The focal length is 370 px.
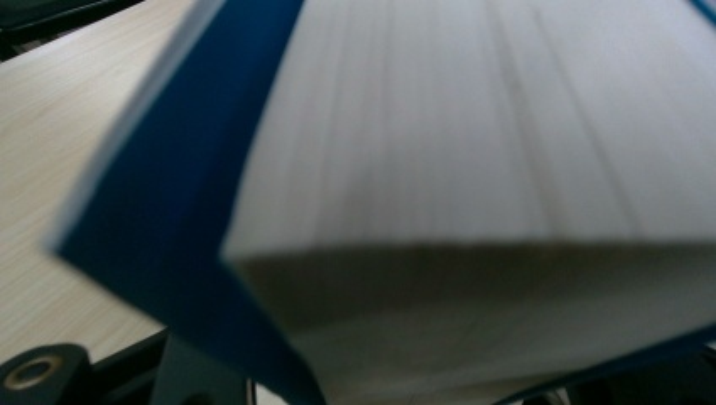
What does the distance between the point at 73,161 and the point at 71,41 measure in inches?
8.04

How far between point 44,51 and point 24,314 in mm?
331

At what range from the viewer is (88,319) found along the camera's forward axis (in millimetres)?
254

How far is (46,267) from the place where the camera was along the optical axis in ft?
0.90

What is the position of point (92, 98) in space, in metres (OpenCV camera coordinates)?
(-0.279, -0.109, 0.380)

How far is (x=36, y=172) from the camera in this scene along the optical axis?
1.062ft

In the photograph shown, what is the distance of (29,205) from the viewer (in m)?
0.30

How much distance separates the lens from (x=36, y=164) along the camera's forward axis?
0.33m

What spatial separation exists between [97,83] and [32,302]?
24.7cm

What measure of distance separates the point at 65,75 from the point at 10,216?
7.39 inches

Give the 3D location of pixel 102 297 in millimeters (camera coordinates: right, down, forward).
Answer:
(-185, 69, 263)

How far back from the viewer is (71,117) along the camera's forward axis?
364 mm

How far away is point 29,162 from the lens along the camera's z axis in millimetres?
330

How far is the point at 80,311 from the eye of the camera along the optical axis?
0.843 ft

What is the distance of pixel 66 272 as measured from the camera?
0.895 feet

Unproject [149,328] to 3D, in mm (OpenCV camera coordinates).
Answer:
(-144, 87, 252)
